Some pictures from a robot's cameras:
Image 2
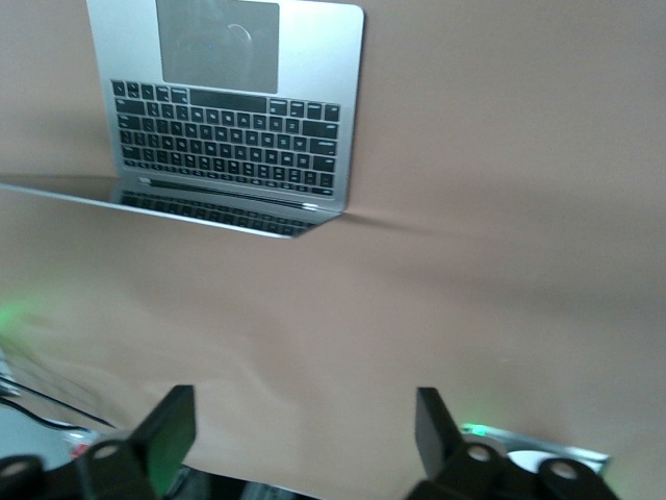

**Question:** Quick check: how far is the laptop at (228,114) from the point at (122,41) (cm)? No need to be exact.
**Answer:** About 14 cm

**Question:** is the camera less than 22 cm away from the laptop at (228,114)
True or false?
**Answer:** False

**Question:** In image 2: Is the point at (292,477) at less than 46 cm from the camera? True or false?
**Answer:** False

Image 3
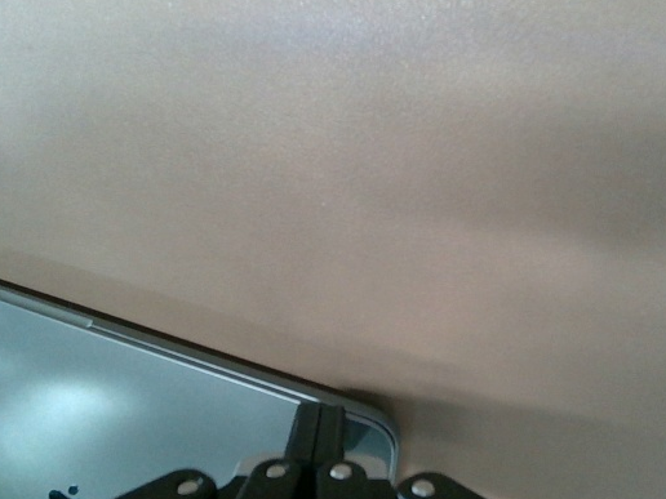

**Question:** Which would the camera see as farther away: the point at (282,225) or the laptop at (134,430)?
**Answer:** The laptop at (134,430)

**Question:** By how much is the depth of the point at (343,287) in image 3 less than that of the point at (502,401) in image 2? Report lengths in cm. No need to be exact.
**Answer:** 39 cm

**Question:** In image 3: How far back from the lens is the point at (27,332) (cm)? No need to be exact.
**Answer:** About 21 cm

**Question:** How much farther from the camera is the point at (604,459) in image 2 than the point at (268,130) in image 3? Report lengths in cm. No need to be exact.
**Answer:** 40 cm

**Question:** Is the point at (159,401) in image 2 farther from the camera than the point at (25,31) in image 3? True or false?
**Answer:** True

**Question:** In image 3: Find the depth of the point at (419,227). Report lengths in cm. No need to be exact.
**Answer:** About 14 cm

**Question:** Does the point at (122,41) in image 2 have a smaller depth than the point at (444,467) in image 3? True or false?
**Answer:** False

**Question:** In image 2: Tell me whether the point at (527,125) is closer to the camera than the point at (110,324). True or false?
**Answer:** True

